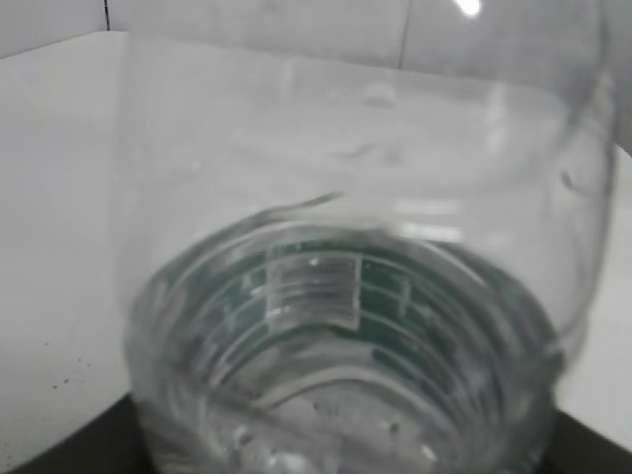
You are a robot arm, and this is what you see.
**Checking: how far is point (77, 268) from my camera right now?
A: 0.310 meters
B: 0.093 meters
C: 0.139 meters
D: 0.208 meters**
D

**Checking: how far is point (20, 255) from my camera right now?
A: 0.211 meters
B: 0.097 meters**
A

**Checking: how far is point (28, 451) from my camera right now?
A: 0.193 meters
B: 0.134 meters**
B

